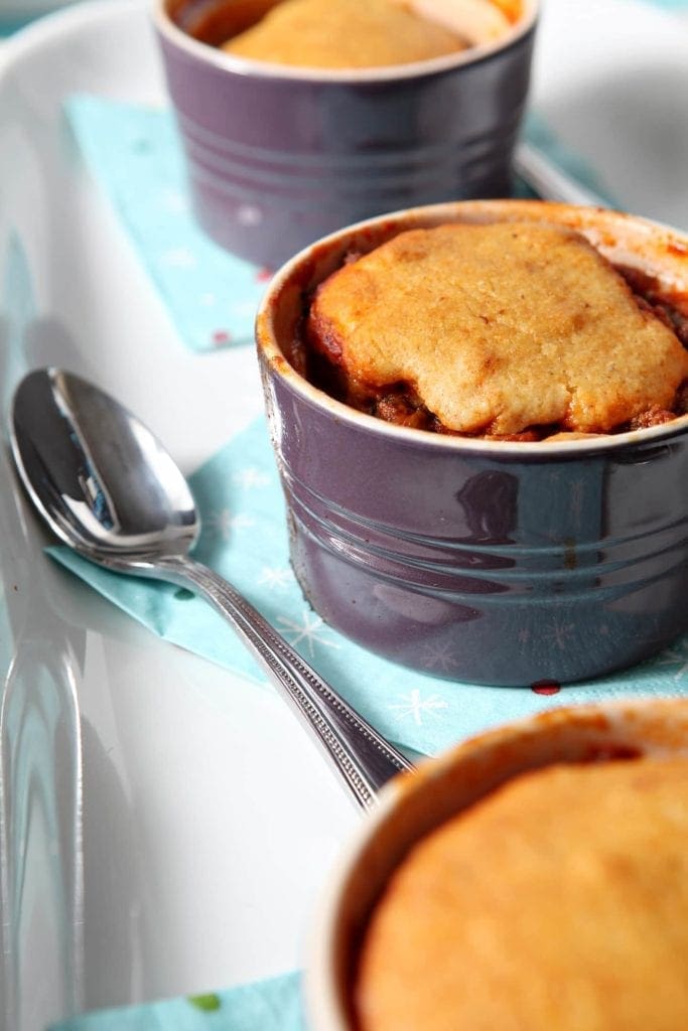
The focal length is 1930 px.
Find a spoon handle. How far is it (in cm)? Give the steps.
Location: (299, 687)
Opposite edges: (181, 557), (384, 781)
Size in the image = sqrt((384 - 181)^2 + (781 - 557)^2) = 302 px
Real size: about 5.5 cm
Distance = focal length * real size / size in the image = 1930 * 5.5 / 302 = 35.1 cm
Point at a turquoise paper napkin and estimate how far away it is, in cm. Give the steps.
Location: (172, 228)
Opposite edges: (115, 207), (609, 199)
Size in the image = sqrt((609 - 115)^2 + (207 - 199)^2) = 494 px
Real size: about 13.6 cm
Distance = focal length * real size / size in the image = 1930 * 13.6 / 494 = 53.1 cm
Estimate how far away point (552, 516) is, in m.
0.342
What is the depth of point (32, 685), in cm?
36.9
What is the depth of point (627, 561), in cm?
35.3
